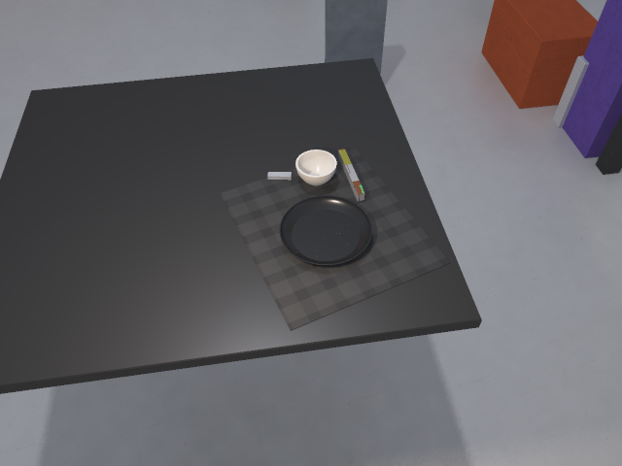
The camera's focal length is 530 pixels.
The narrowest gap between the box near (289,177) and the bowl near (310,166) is 2.1 cm.
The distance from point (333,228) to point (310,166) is 18.2 cm.
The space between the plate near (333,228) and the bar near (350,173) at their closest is 2.5 cm.
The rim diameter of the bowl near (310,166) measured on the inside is 8.0 cm.
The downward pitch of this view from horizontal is 49 degrees.
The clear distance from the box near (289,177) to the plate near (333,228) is 8.6 cm.
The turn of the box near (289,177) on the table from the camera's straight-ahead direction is 87 degrees.
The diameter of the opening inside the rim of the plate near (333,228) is 18.0 cm.
